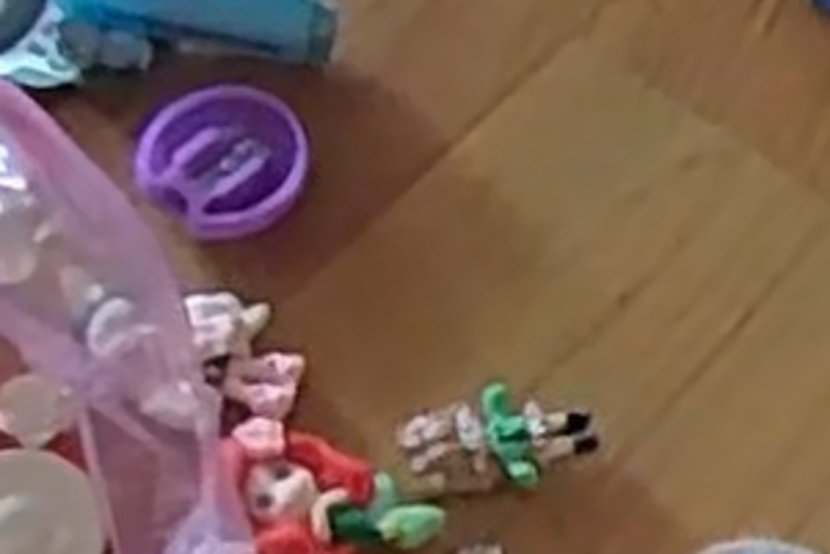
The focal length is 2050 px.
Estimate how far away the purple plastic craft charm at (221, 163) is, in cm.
49.7
